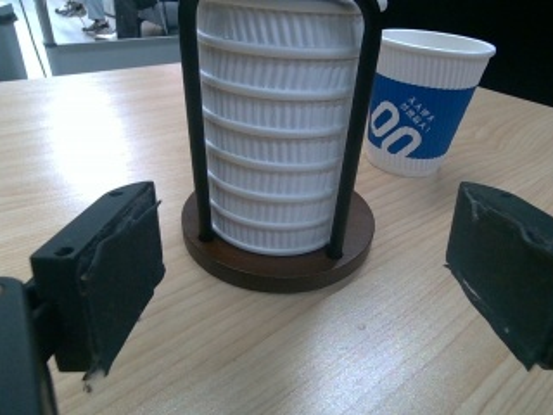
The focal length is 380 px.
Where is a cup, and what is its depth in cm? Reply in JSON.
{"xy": [432, 63], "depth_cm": 22.8}
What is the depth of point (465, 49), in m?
0.266
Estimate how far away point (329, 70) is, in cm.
13.7
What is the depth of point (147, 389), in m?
0.134
